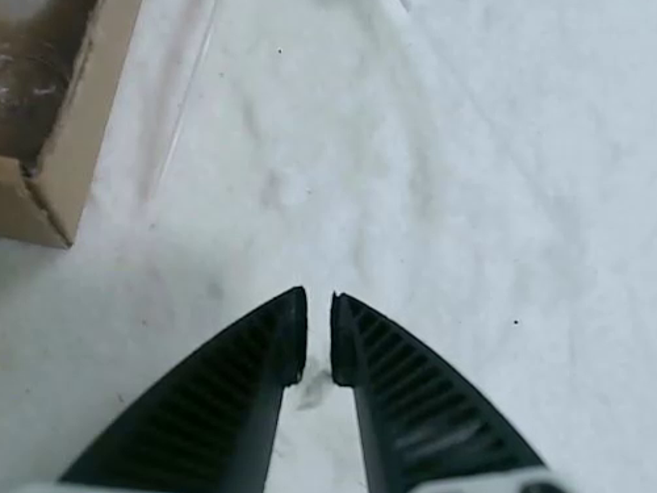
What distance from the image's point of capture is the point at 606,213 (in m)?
0.236

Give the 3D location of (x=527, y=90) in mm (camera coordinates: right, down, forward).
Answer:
(83, -65, 243)

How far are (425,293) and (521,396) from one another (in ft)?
0.163

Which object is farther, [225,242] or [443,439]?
[225,242]

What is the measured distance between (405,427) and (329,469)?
98 mm

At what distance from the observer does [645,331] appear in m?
0.226

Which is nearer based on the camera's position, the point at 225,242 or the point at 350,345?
the point at 350,345

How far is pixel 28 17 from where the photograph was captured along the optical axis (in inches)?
7.37

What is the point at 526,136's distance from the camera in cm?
23.6

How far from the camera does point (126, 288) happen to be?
18.4cm

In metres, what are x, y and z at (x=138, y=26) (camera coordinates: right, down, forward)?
(-0.065, -0.076, 0.208)

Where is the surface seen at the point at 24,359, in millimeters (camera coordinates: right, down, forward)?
(-86, 32, 173)

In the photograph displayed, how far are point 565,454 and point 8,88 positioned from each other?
21.5 centimetres

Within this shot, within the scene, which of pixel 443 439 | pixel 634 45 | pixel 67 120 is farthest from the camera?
pixel 634 45

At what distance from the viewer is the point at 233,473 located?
0.091 metres

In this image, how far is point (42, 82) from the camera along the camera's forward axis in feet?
0.612

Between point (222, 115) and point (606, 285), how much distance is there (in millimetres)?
159

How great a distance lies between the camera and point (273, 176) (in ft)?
0.675

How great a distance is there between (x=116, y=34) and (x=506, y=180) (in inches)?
5.73

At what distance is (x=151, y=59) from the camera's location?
0.205 metres

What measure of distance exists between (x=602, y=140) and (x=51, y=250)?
8.40 inches

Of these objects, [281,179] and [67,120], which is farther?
[281,179]

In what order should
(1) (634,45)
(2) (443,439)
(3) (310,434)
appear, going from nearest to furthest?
(2) (443,439) < (3) (310,434) < (1) (634,45)
